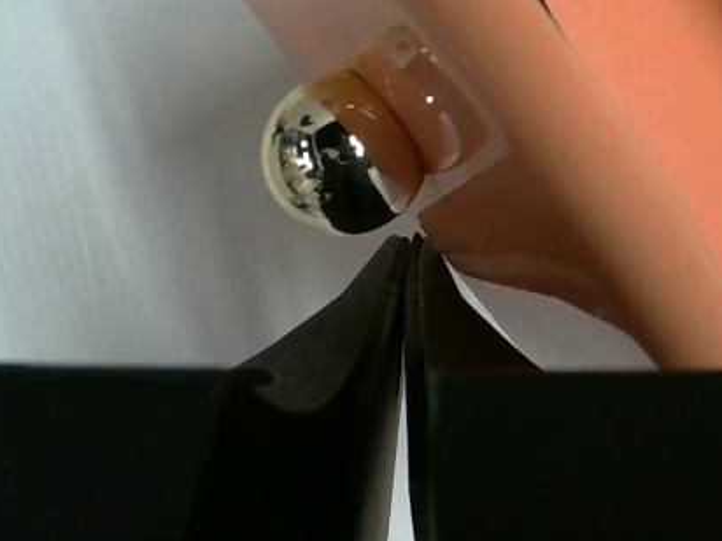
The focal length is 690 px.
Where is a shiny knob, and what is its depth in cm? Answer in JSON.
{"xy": [342, 165], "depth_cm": 10.6}
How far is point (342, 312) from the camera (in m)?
0.100
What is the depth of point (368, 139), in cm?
10.7
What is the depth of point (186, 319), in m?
0.282
